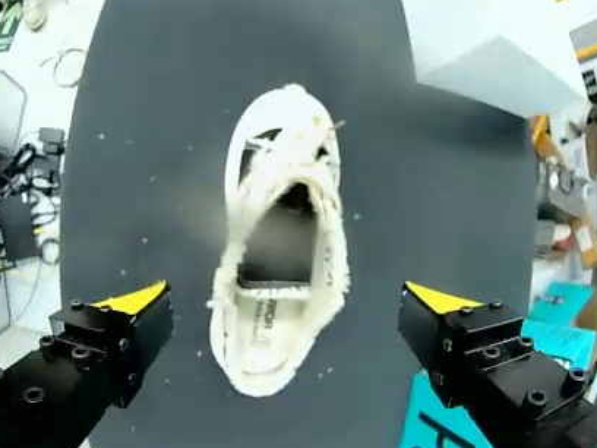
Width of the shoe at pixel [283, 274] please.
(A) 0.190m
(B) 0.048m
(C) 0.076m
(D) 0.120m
C

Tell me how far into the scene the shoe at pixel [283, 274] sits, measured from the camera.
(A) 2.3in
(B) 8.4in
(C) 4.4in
B

